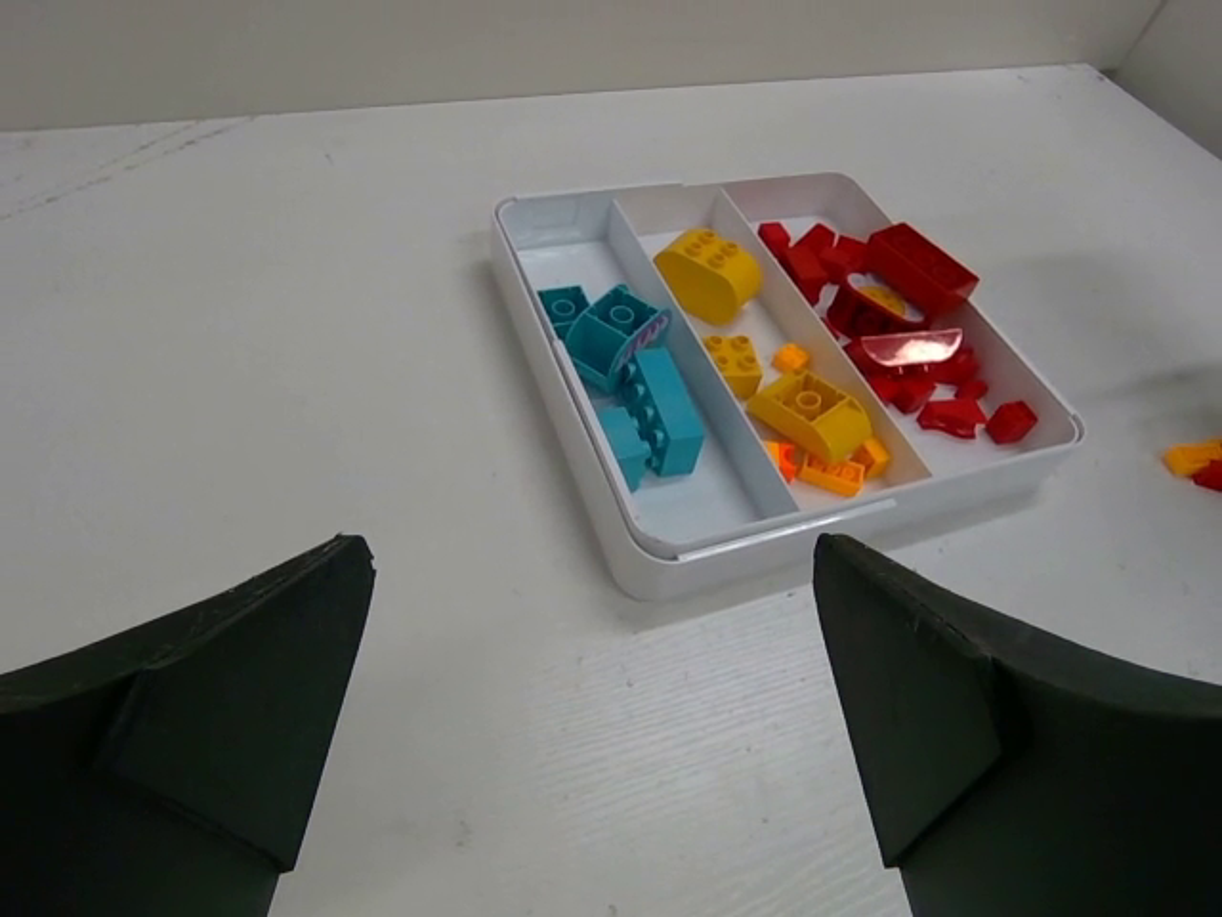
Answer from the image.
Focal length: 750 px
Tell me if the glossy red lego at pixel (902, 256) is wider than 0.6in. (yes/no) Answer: Yes
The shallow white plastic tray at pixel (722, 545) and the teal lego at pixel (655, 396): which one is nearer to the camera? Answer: shallow white plastic tray
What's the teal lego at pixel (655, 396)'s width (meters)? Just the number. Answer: 0.029
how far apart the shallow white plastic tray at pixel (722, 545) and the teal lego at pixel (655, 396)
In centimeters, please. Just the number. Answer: 9.1
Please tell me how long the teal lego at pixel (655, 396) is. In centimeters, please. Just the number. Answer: 6.9
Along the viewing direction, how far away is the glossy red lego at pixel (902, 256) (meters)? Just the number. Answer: 0.451
